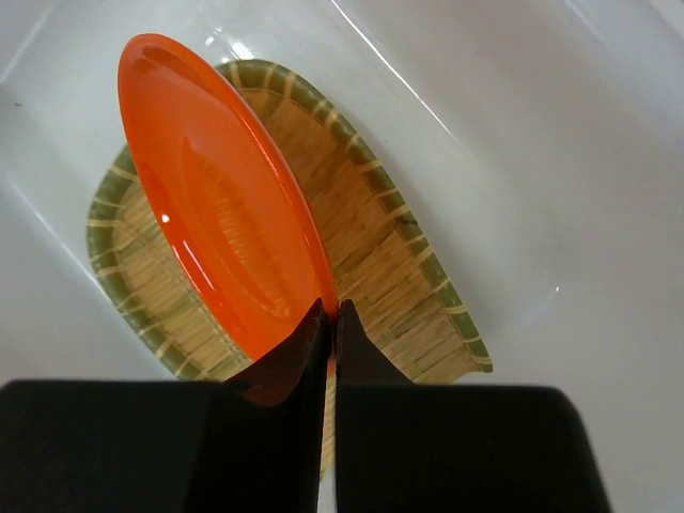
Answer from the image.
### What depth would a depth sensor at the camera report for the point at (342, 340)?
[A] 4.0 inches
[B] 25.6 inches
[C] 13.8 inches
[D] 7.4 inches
[A]

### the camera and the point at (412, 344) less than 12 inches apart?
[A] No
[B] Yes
[B]

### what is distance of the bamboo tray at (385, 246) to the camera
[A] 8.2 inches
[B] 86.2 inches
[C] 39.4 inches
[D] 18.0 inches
[A]

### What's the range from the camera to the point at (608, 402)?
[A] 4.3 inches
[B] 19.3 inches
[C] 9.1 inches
[C]

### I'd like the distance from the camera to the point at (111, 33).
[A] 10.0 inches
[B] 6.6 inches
[A]

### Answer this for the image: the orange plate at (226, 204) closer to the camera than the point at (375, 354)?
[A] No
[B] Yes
[A]

